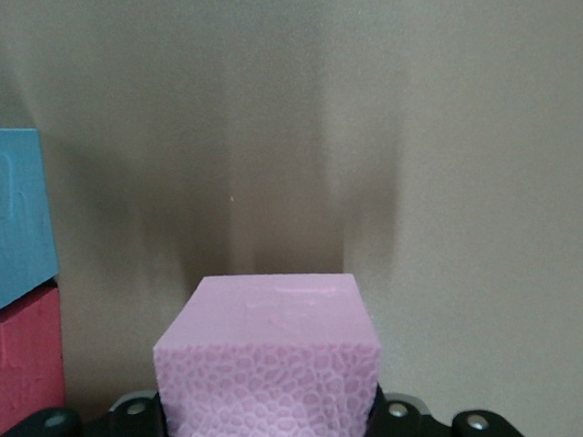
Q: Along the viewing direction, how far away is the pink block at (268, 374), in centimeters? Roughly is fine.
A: I'd say 11 centimeters.
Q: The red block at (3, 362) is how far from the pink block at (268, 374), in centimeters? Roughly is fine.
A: They're about 10 centimeters apart.
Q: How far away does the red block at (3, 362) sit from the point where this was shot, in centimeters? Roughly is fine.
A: I'd say 15 centimeters.
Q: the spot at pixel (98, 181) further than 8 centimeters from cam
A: Yes.
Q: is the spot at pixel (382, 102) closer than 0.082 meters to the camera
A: No.
